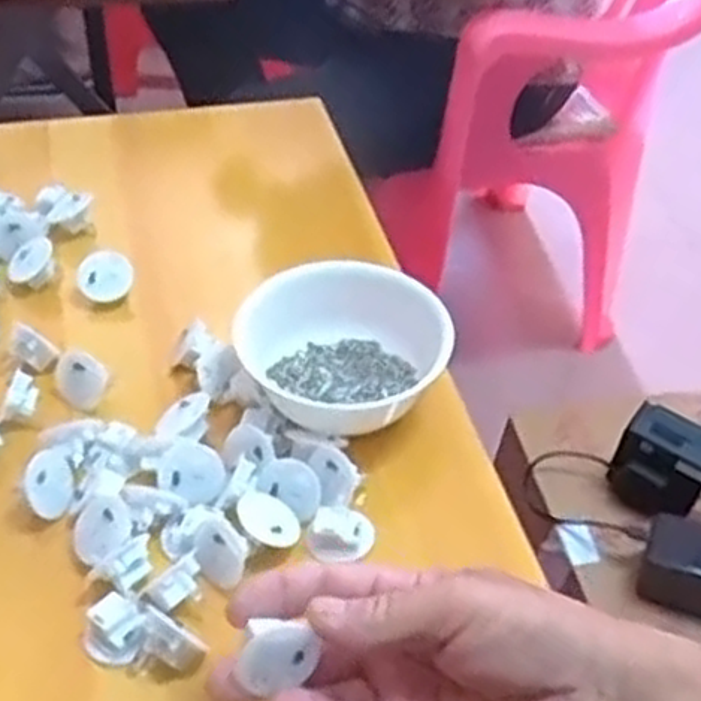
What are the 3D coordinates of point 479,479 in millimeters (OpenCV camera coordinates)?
(67, 67, 536)

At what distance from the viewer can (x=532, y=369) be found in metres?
1.315

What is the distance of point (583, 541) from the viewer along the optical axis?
2.772 ft

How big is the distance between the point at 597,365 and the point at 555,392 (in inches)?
2.81

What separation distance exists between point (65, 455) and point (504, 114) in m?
0.693

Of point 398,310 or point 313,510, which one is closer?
point 313,510

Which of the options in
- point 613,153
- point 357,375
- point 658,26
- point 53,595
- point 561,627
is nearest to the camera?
point 561,627

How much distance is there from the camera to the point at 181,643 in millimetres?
446

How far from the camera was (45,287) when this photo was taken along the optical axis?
2.124 feet

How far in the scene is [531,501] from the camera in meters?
0.880

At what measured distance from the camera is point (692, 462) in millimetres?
830

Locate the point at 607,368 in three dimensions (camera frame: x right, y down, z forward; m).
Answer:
(0.340, 0.024, 1.348)

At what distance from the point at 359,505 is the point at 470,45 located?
0.579 metres

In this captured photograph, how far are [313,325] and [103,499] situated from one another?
0.166 meters

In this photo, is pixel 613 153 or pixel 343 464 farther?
pixel 613 153

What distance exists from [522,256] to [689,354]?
0.407 meters

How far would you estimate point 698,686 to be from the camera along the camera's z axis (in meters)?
0.381

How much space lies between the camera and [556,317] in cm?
141.1

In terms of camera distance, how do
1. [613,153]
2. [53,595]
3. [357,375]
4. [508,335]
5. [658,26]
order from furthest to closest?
1. [508,335]
2. [613,153]
3. [658,26]
4. [357,375]
5. [53,595]

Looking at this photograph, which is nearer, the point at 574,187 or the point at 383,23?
the point at 383,23

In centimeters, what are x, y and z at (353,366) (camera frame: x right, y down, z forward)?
(0.2, 0.9, 58.9)

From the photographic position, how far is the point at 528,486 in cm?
88.9

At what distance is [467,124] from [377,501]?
58.5 centimetres
